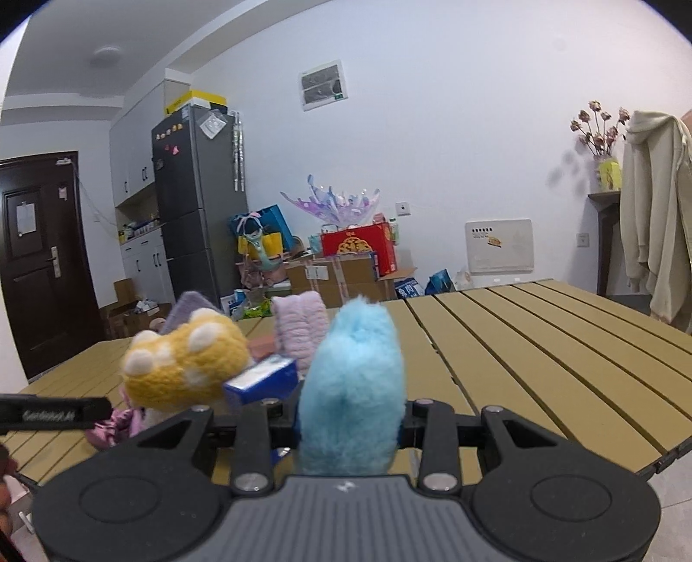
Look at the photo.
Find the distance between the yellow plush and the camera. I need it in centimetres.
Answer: 20
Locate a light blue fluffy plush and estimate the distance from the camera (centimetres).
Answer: (353, 381), 9 centimeters
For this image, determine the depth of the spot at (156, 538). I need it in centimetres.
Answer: 4
